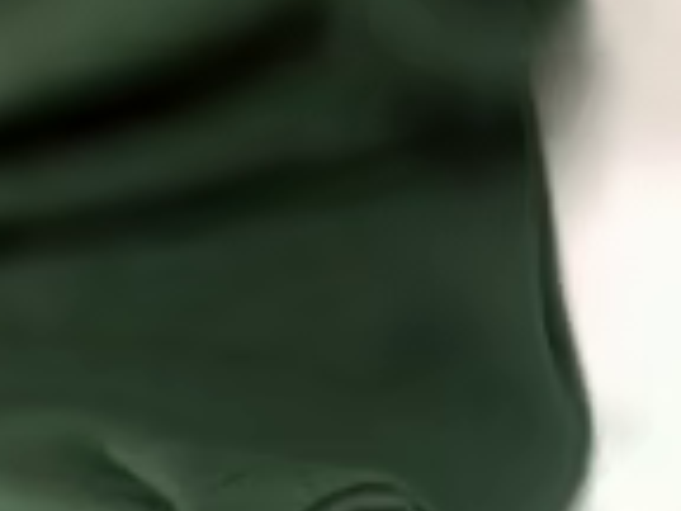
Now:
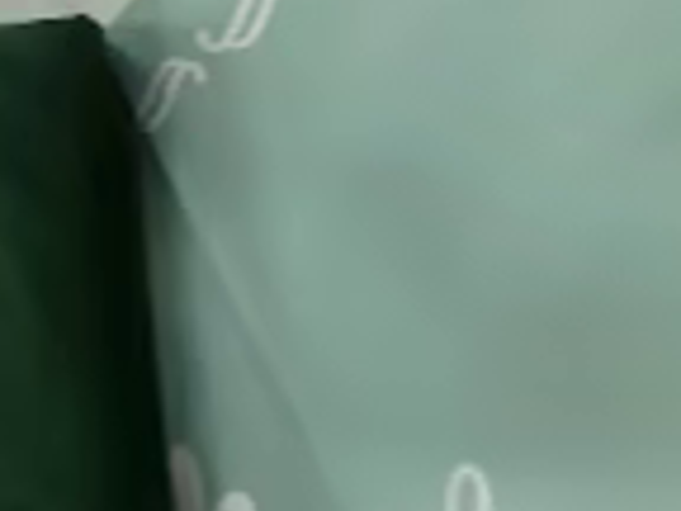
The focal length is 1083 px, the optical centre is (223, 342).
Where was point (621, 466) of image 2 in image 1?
out of view
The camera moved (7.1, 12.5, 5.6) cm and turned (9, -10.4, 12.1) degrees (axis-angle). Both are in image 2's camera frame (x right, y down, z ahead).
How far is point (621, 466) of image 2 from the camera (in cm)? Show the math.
Match in image 1: out of view, so can't triangulate
Depth: about 18.4 cm
